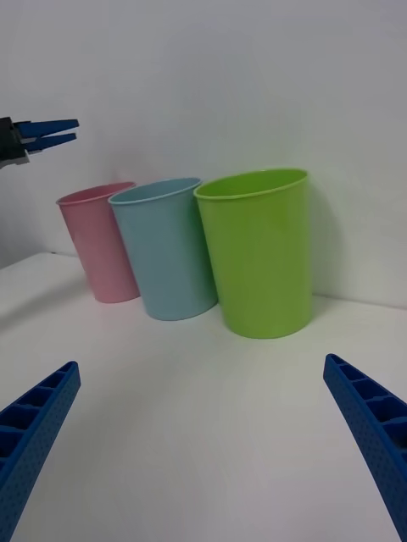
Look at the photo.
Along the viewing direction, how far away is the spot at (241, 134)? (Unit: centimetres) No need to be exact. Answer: It's about 54 centimetres away.
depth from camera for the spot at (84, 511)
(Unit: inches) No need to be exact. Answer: 13 inches, roughly.
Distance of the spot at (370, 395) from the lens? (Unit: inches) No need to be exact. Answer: Depth: 5 inches.
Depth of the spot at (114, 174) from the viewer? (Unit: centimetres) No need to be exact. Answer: That's 76 centimetres.
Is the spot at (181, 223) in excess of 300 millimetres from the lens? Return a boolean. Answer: true
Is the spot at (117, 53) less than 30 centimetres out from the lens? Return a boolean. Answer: false
